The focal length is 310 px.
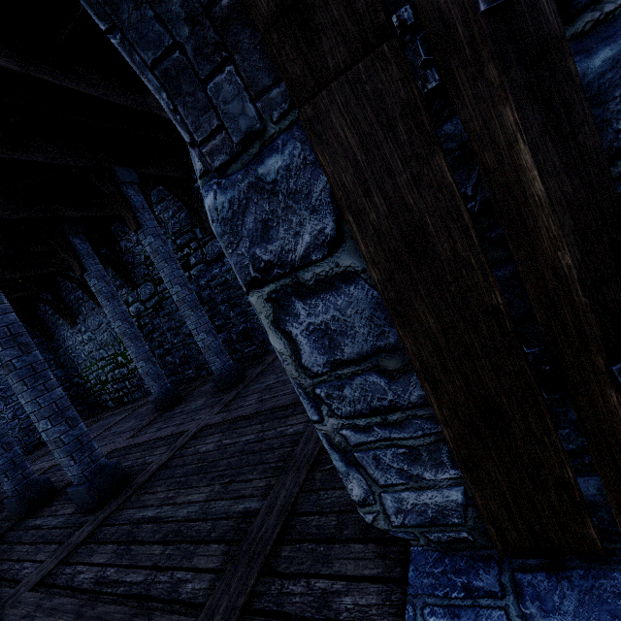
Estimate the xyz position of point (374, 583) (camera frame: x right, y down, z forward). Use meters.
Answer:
(0.35, 1.52, 1.73)

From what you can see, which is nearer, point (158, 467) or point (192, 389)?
point (158, 467)

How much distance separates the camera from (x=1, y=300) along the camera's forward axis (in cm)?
431

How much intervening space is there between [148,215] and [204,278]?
2937 millimetres

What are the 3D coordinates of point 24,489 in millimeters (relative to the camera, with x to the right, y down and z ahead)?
(-5159, 3232, 5605)

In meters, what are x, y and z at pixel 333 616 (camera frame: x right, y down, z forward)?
(0.12, 1.64, 1.67)

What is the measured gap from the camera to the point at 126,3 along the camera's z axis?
3.92 feet

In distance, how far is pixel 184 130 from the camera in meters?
1.42

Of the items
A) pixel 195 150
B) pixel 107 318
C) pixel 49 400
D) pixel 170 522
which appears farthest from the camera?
pixel 107 318

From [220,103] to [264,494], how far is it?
3.10 m

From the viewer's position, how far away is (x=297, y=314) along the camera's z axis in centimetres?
152

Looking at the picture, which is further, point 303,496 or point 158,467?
point 158,467

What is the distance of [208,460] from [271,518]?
2019 mm

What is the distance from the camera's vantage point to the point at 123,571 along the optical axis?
9.30ft

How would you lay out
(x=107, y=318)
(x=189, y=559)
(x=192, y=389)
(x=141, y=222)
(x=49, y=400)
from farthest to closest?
(x=107, y=318) > (x=192, y=389) > (x=141, y=222) > (x=49, y=400) > (x=189, y=559)

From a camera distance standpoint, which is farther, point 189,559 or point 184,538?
point 184,538

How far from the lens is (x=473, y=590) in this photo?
1.45 meters

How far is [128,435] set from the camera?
7.49 metres

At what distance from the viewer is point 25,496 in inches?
218

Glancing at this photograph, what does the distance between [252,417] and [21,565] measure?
3223 millimetres

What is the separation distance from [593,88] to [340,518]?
263 cm

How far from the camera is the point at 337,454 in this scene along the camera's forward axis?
1723 mm

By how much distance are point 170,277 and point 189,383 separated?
4.83 m
